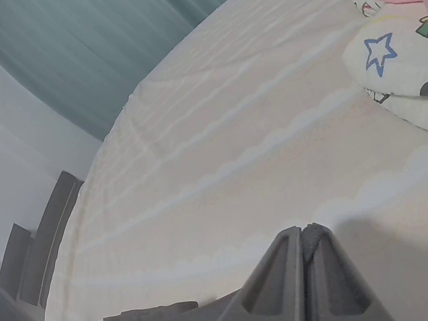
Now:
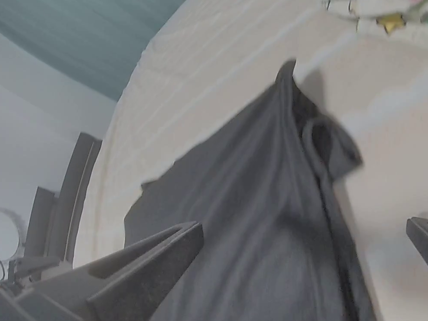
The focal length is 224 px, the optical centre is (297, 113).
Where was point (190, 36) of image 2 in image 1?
[175, 93]
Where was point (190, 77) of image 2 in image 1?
[169, 155]
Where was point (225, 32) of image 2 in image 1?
[214, 100]
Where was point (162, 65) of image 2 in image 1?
[143, 122]
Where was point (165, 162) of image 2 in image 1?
[136, 276]
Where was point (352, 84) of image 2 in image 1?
out of view
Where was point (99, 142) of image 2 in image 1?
[79, 183]
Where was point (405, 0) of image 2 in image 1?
out of view
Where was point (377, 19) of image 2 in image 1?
out of view
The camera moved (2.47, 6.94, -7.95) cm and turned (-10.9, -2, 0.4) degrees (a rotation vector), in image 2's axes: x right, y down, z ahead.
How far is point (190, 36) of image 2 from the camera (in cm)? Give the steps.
In image 1: (175, 93)
Lens distortion: too large to triangulate
Estimated depth ≈ 52.7 cm
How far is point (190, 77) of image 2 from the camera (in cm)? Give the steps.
In image 1: (169, 155)
Lens distortion: too large to triangulate
Estimated depth ≈ 37.3 cm
